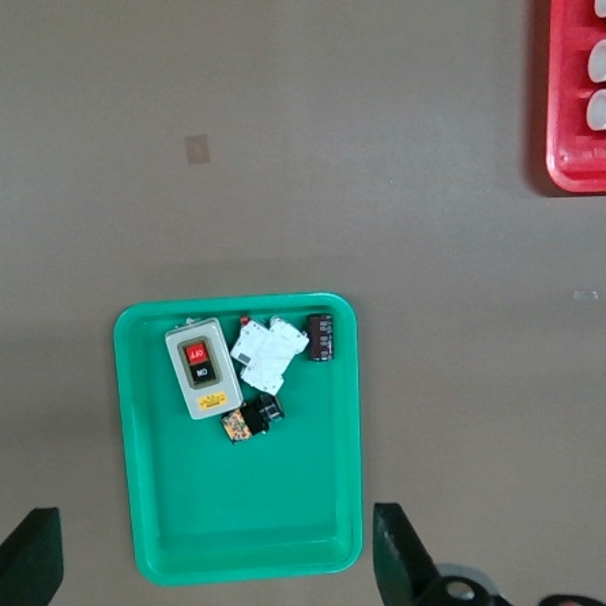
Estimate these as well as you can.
What does the green tray measure across (centimetres)? Reply in plain English.
=> My estimate is 26.4 centimetres.
please estimate depth for the green tray
(Unit: centimetres) Reply in plain English.
=> Roughly 62.9 centimetres.
